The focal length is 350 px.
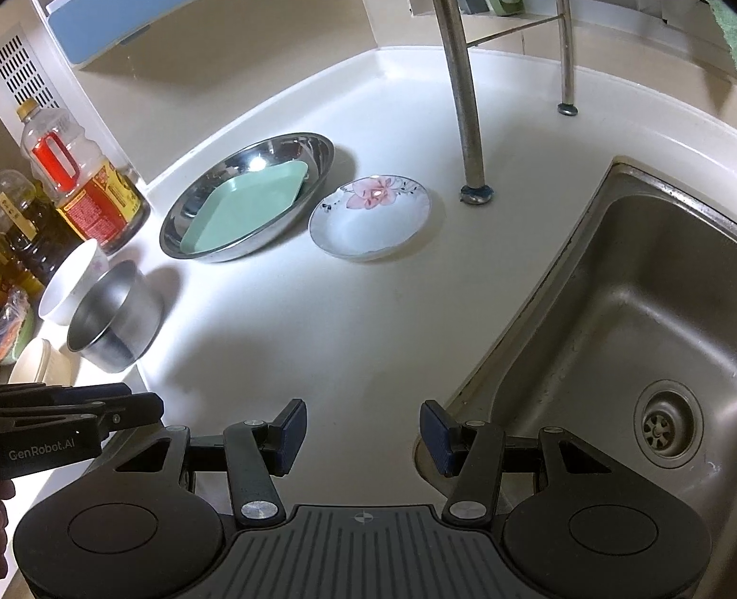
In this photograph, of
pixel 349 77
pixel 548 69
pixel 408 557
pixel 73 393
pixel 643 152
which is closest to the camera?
pixel 408 557

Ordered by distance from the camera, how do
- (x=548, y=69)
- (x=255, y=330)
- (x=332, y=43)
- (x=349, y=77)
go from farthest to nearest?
(x=349, y=77) > (x=332, y=43) > (x=548, y=69) > (x=255, y=330)

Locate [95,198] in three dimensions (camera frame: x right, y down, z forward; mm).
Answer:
(-380, -150, 379)

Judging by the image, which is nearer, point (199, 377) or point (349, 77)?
point (199, 377)

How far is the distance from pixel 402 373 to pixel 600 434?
284 mm

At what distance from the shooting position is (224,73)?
40.2 cm

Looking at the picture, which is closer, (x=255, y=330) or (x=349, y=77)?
(x=255, y=330)

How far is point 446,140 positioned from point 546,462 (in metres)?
0.376

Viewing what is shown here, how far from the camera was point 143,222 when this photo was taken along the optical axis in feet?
1.530

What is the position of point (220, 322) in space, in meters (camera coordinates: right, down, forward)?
(-0.125, 0.019, 0.283)

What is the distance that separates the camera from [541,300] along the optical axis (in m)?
0.235

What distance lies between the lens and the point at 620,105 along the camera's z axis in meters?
0.321

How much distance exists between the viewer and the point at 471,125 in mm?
239

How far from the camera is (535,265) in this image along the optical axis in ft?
0.791

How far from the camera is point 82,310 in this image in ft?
0.970

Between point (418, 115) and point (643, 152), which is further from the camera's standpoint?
point (418, 115)

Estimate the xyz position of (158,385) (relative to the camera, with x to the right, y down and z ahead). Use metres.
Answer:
(-0.179, 0.071, 0.260)

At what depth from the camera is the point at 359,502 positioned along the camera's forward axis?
0.173 m

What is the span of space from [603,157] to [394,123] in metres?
0.259

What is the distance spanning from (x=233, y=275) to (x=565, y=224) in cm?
29.5

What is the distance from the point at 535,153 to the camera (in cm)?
32.3

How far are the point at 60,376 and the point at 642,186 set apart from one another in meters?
0.677

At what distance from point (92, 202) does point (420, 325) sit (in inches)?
18.59
